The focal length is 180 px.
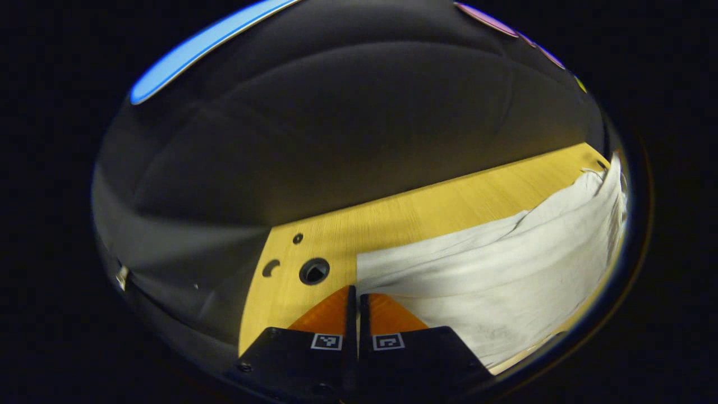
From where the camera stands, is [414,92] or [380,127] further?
[380,127]

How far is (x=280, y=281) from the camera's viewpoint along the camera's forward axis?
25.9 centimetres

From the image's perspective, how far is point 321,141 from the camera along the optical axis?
7.01 inches

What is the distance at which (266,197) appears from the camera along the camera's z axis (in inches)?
9.93

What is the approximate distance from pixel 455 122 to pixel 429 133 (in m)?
0.038

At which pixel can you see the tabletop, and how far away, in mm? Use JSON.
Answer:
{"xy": [392, 216], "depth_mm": 291}

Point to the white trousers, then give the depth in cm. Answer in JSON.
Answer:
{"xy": [505, 269], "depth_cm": 14.4}

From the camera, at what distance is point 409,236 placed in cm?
25.2

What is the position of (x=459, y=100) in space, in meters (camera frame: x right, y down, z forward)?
(0.106, -0.127, 0.136)

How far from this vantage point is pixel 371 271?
21.9cm

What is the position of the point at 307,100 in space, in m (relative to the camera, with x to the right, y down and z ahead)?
(-0.047, -0.110, 0.131)

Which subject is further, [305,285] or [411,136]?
[305,285]

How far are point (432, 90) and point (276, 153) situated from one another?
0.600 ft

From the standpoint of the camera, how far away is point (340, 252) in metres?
0.272

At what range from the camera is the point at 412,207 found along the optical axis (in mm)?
290

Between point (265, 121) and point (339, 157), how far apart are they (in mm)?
99

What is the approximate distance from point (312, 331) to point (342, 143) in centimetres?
19.1

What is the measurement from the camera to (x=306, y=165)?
206 millimetres

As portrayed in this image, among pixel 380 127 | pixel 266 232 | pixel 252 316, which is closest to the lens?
pixel 380 127
